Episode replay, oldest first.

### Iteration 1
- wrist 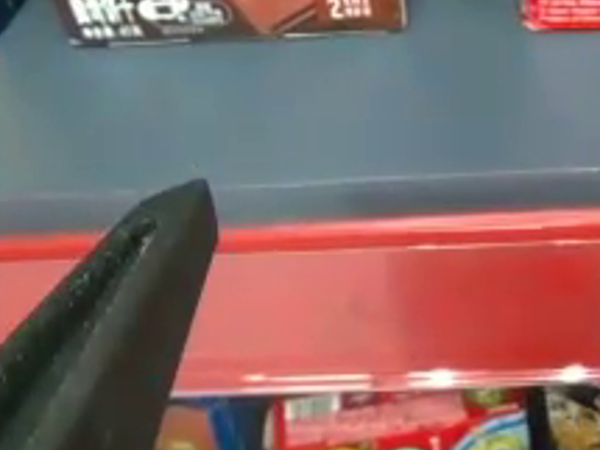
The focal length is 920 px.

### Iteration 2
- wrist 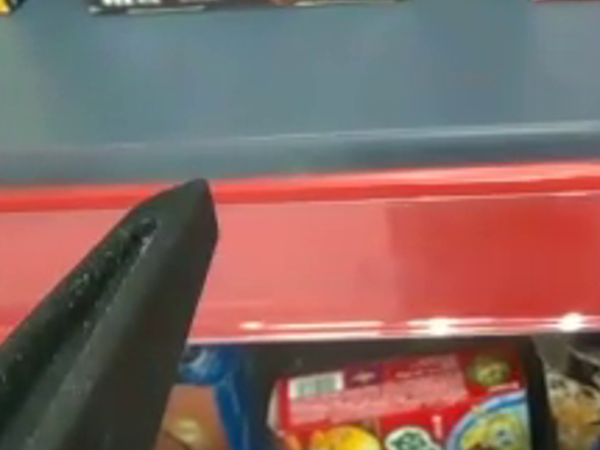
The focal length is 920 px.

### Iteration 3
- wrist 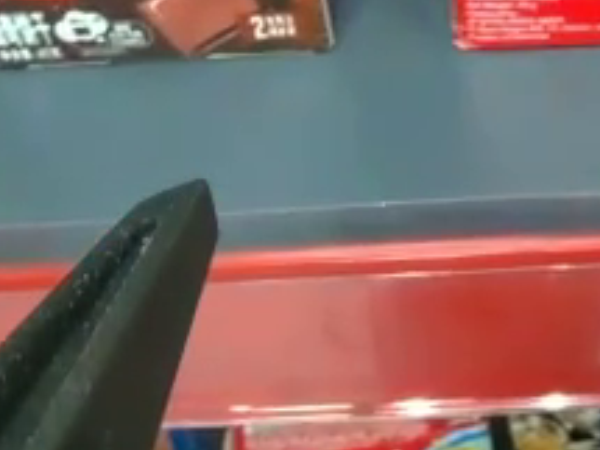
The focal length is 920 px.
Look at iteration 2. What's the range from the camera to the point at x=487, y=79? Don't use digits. Twenty-four centimetres
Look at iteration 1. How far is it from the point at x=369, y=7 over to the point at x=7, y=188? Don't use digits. Ten centimetres
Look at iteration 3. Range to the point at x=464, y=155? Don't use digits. Twenty-two centimetres
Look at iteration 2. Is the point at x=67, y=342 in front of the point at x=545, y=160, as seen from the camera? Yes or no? Yes
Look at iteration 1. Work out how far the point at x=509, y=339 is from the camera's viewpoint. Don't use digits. Twenty-one centimetres
